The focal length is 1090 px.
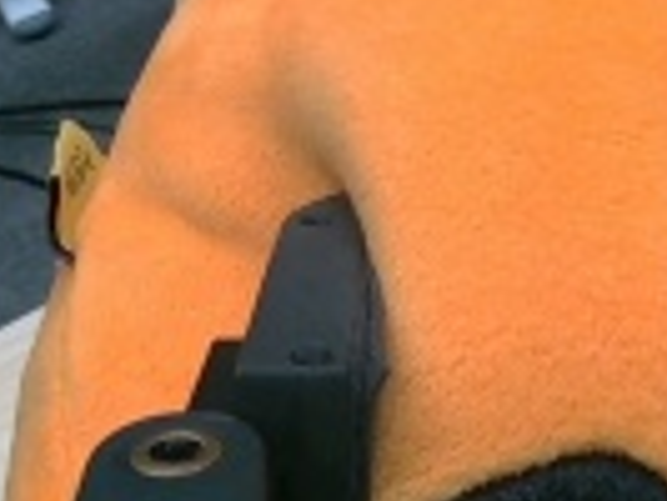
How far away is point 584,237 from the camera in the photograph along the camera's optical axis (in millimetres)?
85

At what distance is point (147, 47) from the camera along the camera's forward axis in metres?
1.666

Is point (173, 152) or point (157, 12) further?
point (157, 12)

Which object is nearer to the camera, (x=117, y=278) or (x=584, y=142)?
(x=584, y=142)

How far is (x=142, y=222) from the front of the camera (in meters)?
0.121

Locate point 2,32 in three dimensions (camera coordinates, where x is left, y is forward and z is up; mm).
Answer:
(516, 1752, 343)

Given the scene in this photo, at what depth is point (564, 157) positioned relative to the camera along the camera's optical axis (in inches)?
3.51

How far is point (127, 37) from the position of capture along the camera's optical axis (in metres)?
1.687

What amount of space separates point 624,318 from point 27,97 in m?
1.625

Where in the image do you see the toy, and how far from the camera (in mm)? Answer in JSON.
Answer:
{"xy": [544, 207], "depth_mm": 86}

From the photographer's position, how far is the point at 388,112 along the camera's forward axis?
0.310 ft

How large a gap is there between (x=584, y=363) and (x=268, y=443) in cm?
2.4

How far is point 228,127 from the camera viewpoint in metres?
0.118

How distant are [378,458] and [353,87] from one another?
3.5cm

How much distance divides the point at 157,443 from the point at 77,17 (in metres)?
1.762

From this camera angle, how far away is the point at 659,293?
8.2cm

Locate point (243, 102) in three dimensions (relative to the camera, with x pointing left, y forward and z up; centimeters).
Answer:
(0.9, 11.8, 1.6)
